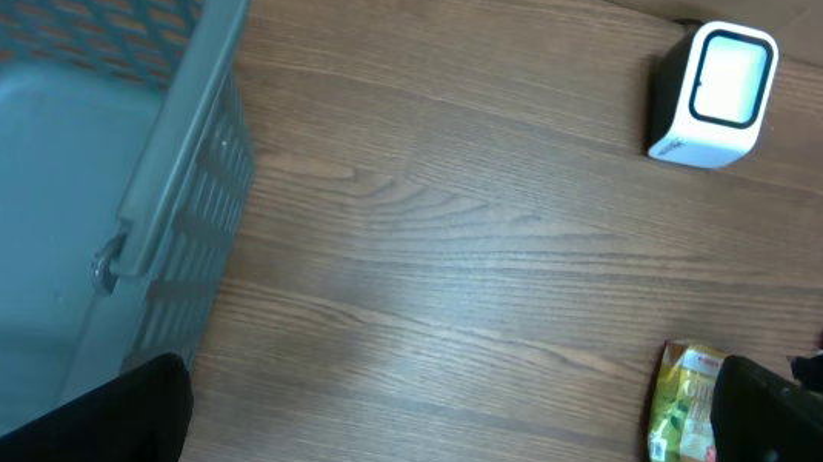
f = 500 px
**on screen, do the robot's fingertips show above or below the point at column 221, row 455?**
above

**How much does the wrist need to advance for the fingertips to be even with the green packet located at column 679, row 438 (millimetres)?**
~236 mm

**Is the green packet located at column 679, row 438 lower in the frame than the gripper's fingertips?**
yes

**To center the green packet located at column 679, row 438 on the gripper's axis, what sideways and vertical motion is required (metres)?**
0.209 m to the right; 0.307 m down

